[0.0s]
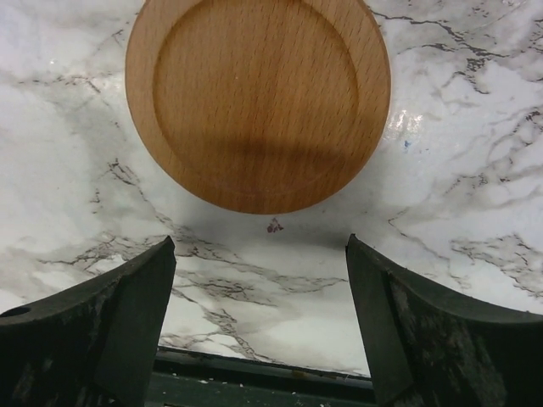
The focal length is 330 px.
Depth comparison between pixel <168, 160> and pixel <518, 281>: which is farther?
pixel <518, 281>
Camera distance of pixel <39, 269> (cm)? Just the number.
17.7
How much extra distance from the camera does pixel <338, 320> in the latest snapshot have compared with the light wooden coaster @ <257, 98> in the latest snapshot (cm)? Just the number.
7.0
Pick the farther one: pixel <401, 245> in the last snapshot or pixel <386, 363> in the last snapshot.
pixel <401, 245> in the last snapshot
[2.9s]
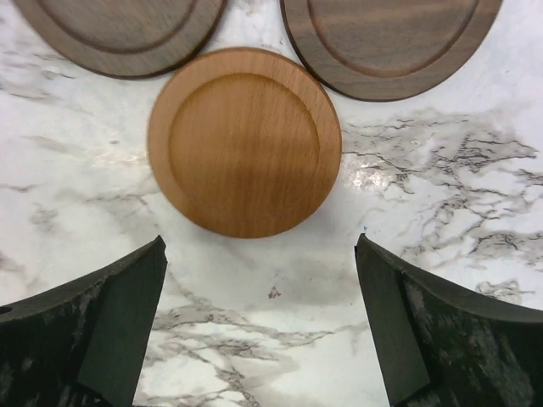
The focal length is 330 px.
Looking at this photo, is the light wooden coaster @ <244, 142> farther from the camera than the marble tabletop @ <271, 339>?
No
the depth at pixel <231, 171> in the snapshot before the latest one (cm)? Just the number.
12.9
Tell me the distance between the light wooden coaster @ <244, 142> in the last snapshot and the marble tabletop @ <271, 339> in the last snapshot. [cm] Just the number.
12.7
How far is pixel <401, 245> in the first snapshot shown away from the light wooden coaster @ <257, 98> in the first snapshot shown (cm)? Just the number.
9.2
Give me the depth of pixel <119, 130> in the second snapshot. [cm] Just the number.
15.6
